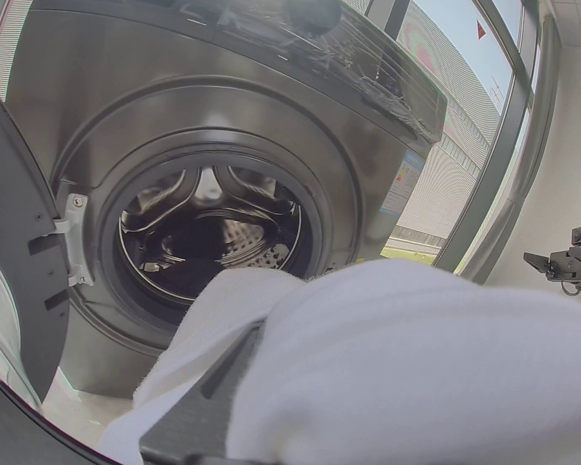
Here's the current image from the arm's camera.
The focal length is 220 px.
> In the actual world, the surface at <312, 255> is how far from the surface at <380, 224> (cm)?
~13.5 cm
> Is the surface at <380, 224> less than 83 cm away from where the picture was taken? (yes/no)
Yes
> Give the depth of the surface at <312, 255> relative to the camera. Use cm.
~35.5 cm
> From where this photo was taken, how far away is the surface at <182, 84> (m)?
~0.169 m
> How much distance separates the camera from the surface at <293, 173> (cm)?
~26.9 cm
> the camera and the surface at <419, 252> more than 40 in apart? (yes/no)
Yes
